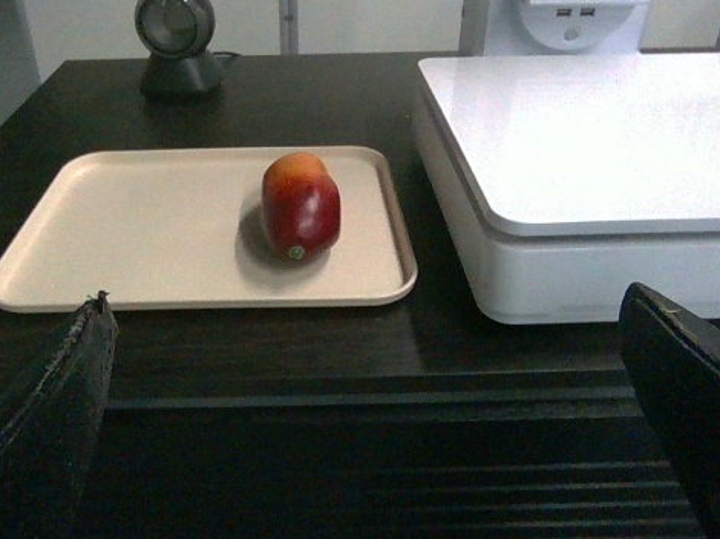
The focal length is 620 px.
Estimate how far the beige tray sits to the left or right of the gripper tips. Roughly is fine. Answer: Left 129 mm.
How far must the end effector move forward until its tips are level with the beige tray? Roughly is fine. Answer: Approximately 336 mm.
